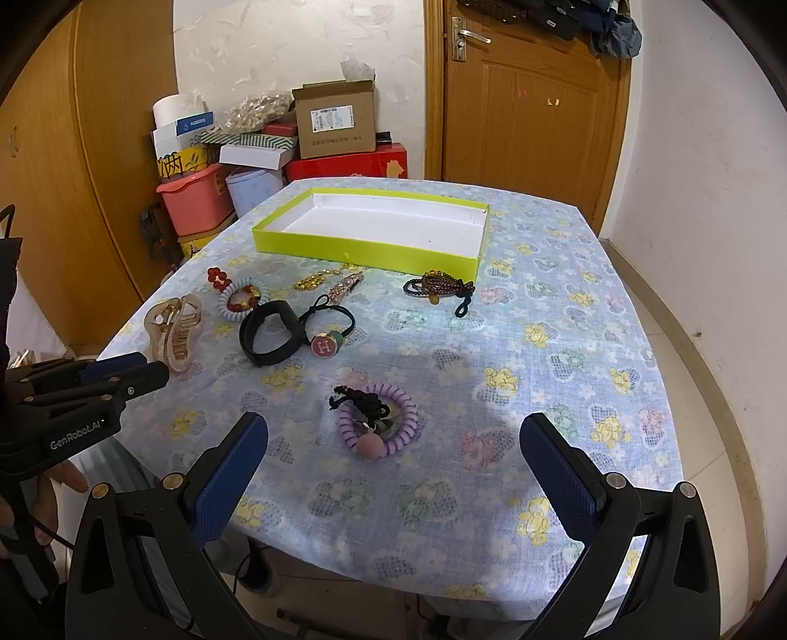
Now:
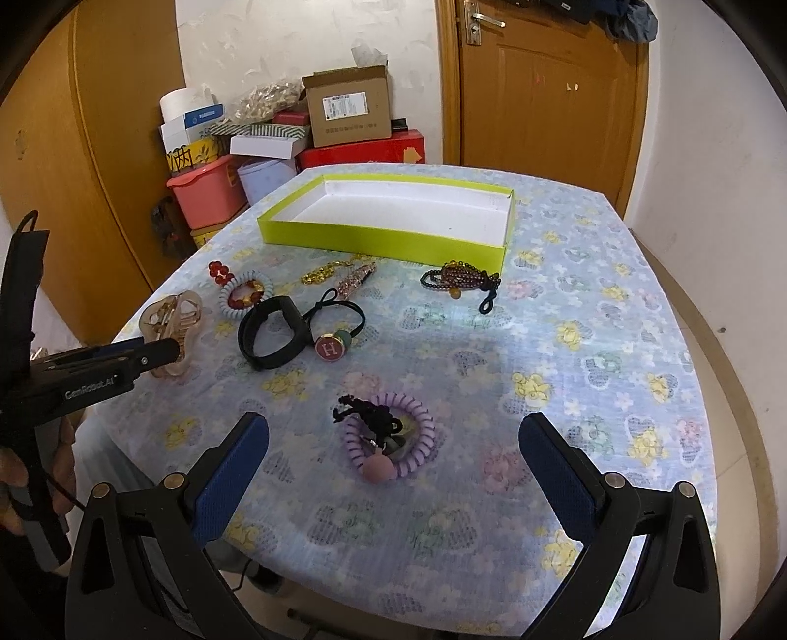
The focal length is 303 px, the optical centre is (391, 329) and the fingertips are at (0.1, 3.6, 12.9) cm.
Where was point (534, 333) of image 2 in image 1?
[504, 333]
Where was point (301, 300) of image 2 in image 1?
[295, 304]
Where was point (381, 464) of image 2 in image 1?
[372, 442]
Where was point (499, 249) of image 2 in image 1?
[474, 260]
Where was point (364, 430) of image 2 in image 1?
[356, 414]
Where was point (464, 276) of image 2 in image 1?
[442, 284]
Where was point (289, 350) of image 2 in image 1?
[286, 349]
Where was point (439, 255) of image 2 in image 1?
[420, 265]
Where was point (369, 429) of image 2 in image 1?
[361, 413]
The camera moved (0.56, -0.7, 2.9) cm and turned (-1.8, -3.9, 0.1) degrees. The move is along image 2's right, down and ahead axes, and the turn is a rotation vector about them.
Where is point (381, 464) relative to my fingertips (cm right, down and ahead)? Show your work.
Match in image 1: (372, 442)
Lens distortion: too large to triangulate
Depth by eye ≈ 13.6 cm
Right of the camera ≈ -0.5 cm
Down from the camera ≈ 6.5 cm
From the fingertips = (right, down, depth) − fingertips = (-0.5, 6.5, 13.6) − (0.1, 3.6, 12.9) = (-0.6, 2.9, 0.7) cm
Is that point where the fingertips would close? no
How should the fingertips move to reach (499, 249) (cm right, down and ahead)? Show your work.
Match in image 1: (474, 260)
Lens distortion: small
With the camera's turn undone = (474, 260) rotated by (1.8, 3.9, -0.1) degrees = (497, 248)
Parallax in x = 497 − 499 = -2 px, too small to triangulate
Depth by eye ≈ 23.5 cm
Right of the camera ≈ 9.0 cm
Down from the camera ≈ -6.7 cm
From the fingertips = (right, down, depth) − fingertips = (9.0, -6.7, 23.5) − (0.1, 3.6, 12.9) = (8.9, -10.3, 10.6) cm
Is that point where the fingertips would close? no
